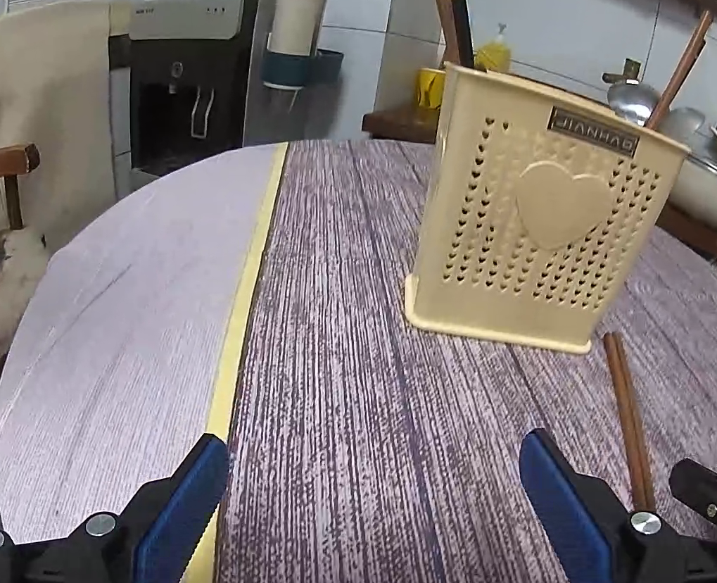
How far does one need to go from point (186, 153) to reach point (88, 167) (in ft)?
0.763

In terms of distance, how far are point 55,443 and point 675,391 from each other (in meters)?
0.381

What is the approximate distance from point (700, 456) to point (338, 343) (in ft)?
0.795

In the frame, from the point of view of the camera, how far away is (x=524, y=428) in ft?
0.675

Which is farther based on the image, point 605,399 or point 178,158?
point 178,158

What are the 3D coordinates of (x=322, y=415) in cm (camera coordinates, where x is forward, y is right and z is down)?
(19.9, -1.7, 5.9)

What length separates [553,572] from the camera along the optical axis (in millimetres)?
138

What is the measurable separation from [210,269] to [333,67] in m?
0.676

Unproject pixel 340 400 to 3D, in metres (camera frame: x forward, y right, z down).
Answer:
(0.208, -0.009, 0.054)

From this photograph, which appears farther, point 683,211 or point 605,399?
point 683,211

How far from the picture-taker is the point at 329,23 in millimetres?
832

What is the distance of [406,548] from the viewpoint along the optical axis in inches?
5.77

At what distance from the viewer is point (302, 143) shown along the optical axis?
0.568 meters

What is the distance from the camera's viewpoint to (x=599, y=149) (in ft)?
0.618

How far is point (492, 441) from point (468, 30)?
200mm

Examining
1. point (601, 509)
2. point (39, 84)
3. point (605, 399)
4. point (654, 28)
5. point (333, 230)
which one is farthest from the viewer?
point (654, 28)

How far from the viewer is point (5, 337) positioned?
350 mm

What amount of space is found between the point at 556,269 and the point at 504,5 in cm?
112.5

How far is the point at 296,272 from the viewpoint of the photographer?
0.301 meters

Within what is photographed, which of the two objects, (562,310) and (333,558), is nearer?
(333,558)

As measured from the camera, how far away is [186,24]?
2.142ft

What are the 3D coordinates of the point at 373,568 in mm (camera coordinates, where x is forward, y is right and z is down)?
(139, 5, 104)

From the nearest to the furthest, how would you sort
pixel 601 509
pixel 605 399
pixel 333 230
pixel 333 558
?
pixel 601 509 < pixel 333 558 < pixel 605 399 < pixel 333 230
